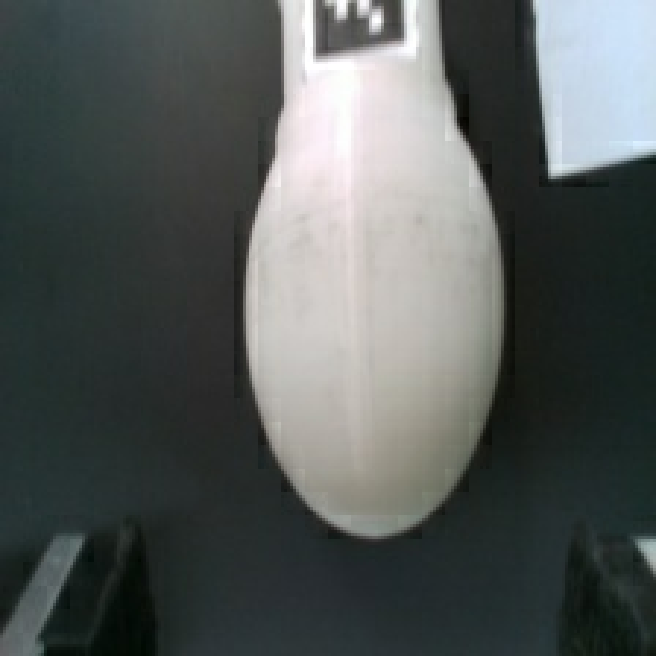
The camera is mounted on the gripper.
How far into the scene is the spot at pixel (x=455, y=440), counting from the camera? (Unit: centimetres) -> 9.1 centimetres from the camera.
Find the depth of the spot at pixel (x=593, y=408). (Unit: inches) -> Estimated at 5.5 inches.
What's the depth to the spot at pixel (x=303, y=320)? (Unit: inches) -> Somewhere near 3.5 inches.
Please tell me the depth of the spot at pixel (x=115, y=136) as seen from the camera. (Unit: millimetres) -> Looks like 150 millimetres.
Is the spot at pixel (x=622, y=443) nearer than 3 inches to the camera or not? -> No.
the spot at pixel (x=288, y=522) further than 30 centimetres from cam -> No.
